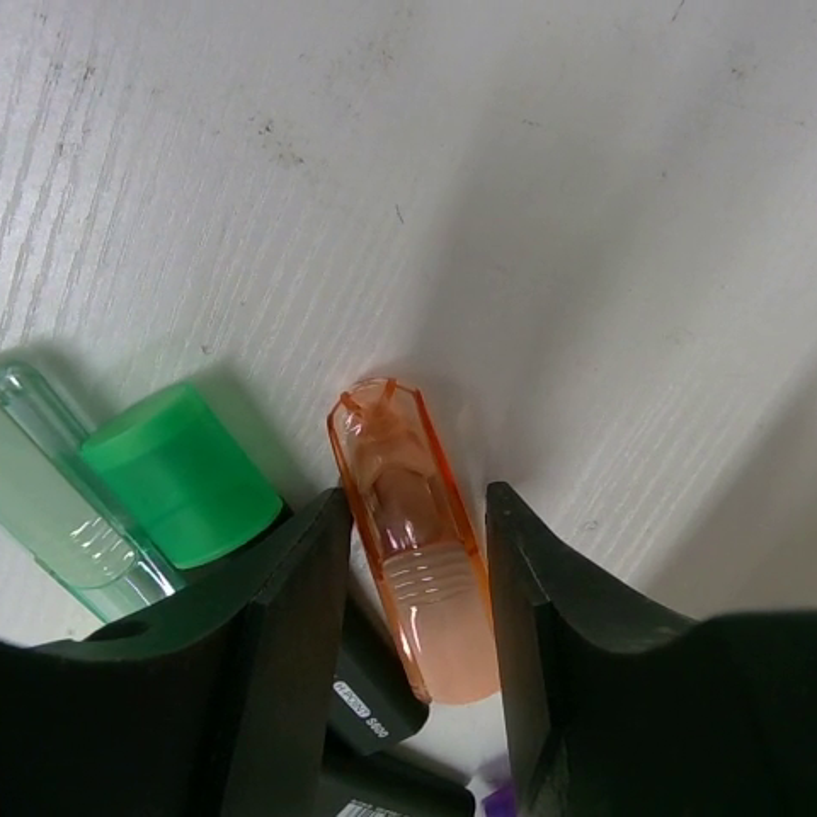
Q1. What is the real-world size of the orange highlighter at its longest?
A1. 7.5 centimetres or so.

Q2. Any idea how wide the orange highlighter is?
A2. 2.2 centimetres

